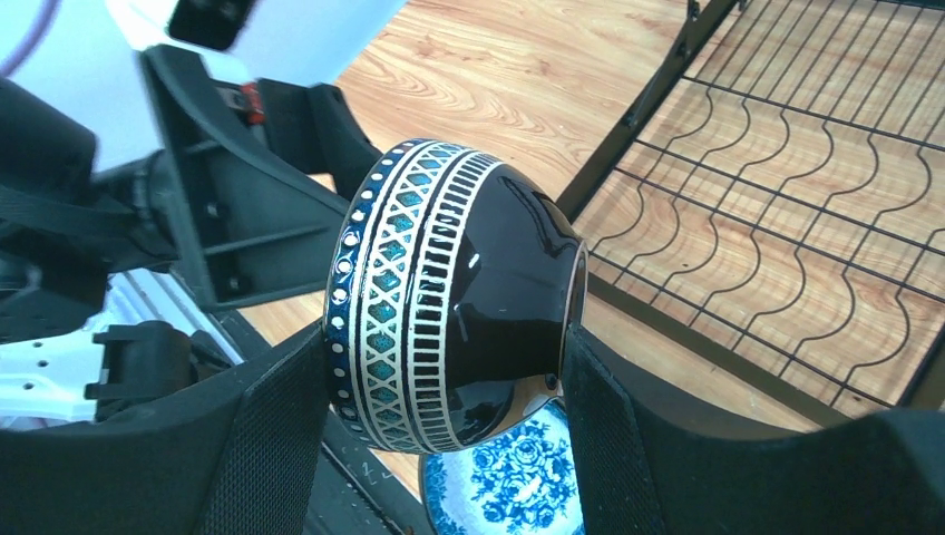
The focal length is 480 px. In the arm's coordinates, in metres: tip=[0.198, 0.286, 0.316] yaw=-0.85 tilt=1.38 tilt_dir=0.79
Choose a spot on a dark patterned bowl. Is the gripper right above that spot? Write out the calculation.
Dark patterned bowl: pixel (457, 279)
Where the gripper would land: (449, 327)
Gap right in the image ≈ 0.015 m
Gap up in the image ≈ -0.001 m
Image right, in the arm's axes = (cos(yaw), sin(yaw)) = (cos(-0.85), sin(-0.85)) = (0.660, -0.751)
Image up, in the arm's axes = (-sin(yaw), cos(yaw)) = (0.751, 0.660)
Move = gap right × image right + gap up × image up = 0.015 × (0.660, -0.751) + (-0.001) × (0.751, 0.660) = (0.009, -0.012) m
New position = tip + move = (0.198, 0.286) + (0.009, -0.012) = (0.207, 0.274) m
Length of the move = √(0.009² + (-0.012)²) = 0.015 m
Lined up (within 0.02 m)? 0.015 < 0.02, so yes
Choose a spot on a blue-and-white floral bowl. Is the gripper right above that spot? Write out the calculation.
Blue-and-white floral bowl: pixel (500, 485)
Where the gripper would land: (449, 327)
Gap right in the image ≈ -0.050 m (as if seen from straight overhead; perspective puts the point's pixel right of the landing spot)
Gap up in the image ≈ -0.028 m
Image right, in the arm's axes = (cos(yaw), sin(yaw)) = (cos(-0.85), sin(-0.85)) = (0.660, -0.751)
Image up, in the arm's axes = (-sin(yaw), cos(yaw)) = (0.751, 0.660)
Move = gap right × image right + gap up × image up = -0.050 × (0.660, -0.751) + (-0.028) × (0.751, 0.660) = (-0.054, 0.019) m
New position = tip + move = (0.198, 0.286) + (-0.054, 0.019) = (0.144, 0.305) m
Length of the move = √((-0.054)² + 0.019²) = 0.057 m
Lined up (within 0.02 m)? 0.057 ≥ 0.02, so no
